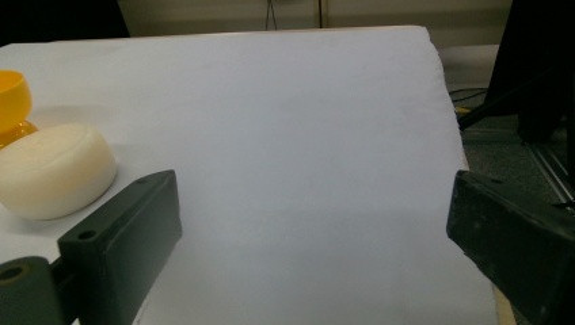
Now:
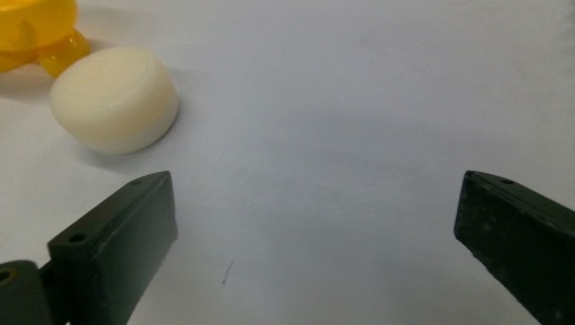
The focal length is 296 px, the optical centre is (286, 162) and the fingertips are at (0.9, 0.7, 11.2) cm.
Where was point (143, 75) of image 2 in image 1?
[79, 141]
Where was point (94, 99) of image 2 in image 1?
[27, 164]
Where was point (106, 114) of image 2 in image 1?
[37, 175]
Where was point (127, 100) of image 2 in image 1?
[60, 162]
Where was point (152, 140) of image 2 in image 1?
[85, 203]
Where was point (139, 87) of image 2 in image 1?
[73, 151]
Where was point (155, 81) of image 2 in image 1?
[91, 145]
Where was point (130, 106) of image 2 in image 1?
[63, 167]
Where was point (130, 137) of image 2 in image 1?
[61, 197]
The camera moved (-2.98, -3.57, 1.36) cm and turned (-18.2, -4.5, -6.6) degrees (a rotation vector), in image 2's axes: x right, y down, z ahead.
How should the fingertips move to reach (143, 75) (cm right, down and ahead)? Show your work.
Same point in image 1: (79, 141)
Lens distortion: small
Corrected for the turn = (79, 141) rotated by (18.2, 4.5, 6.6) degrees = (105, 21)
Parallax in y = 21 - 75 = -54 px
Pixels from centre = 21 - 162 = -141 px
Depth = (focal length * move down - pixels from centre * move ahead) / parallax = (296 * (-3.57) - (-141) * 1.36) / (-54) = (-1056.72 - (-191.76)) / (-54) = -864.96 / (-54) = 16.0 cm
Right of the camera = (x - centre x) * depth / focal length = (143 - 286) * 16.0 / 296 = -7.7 cm
Down from the camera = (y - centre y) * depth / focal length = (75 - 162) * 16.0 / 296 = -4.7 cm
Offset = (right, down, depth) - fingertips = (-7.7, -4.7, 16.0) - (0.9, 0.7, 11.2) = (-8.6, -5.4, 4.8) cm
Between the fingers? no
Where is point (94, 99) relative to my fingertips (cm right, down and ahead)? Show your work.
Same point in image 1: (27, 164)
Lens distortion: small
Corrected for the turn = (27, 164) rotated by (18.2, 4.5, 6.6) degrees = (58, 41)
Parallax in y = 41 - 99 = -58 px
Pixels from centre = 41 - 162 = -121 px
Depth = (focal length * move down - pixels from centre * move ahead) / parallax = (296 * (-3.57) - (-121) * 1.36) / (-58) = (-1056.72 - (-164.56)) / (-58) = -892.16 / (-58) = 15.4 cm
Right of the camera = (x - centre x) * depth / focal length = (94 - 286) * 15.4 / 296 = -10.0 cm
Down from the camera = (y - centre y) * depth / focal length = (99 - 162) * 15.4 / 296 = -3.3 cm
Offset = (right, down, depth) - fingertips = (-10.0, -3.3, 15.4) - (0.9, 0.7, 11.2) = (-10.9, -4.0, 4.2) cm
Between the fingers? no
